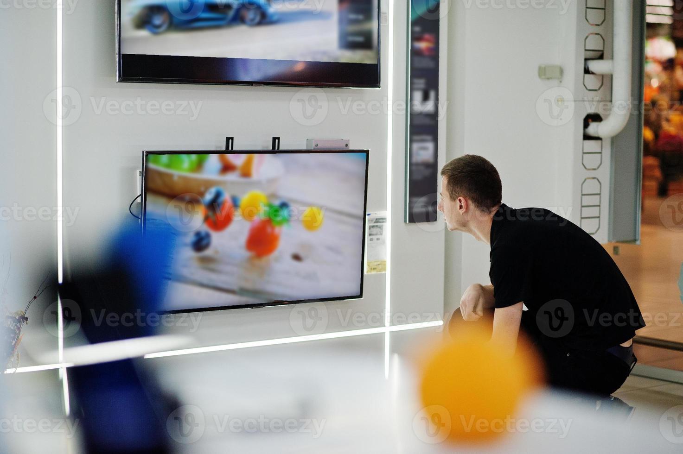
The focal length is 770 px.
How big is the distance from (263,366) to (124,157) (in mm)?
1243

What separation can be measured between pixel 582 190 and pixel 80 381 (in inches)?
124

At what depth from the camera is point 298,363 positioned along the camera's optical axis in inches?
158

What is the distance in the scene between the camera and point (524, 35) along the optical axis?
4598mm

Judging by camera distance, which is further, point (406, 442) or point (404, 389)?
point (404, 389)

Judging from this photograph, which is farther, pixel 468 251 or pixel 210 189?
pixel 468 251

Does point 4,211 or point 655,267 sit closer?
point 4,211

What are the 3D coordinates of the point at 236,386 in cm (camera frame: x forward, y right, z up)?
(364, -49, -75)

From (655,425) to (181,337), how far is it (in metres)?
2.24

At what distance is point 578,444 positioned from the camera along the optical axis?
2.99 meters

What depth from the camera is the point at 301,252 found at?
13.0 ft

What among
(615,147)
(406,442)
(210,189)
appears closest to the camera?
(406,442)

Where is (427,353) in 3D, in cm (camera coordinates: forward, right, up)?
(436, 49, -72)

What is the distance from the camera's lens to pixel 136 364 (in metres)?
2.93

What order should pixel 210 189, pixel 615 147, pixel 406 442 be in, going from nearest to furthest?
1. pixel 406 442
2. pixel 210 189
3. pixel 615 147

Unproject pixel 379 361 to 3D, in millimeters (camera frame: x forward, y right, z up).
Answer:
(4184, 206, -730)

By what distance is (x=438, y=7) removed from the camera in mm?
4305

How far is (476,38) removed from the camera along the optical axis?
4.46m

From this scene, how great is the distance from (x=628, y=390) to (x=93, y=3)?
3124mm

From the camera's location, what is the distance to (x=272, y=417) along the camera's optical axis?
3.24 meters

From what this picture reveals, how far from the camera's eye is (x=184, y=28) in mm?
3633

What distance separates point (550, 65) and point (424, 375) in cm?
206

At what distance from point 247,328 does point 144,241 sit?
0.76 metres
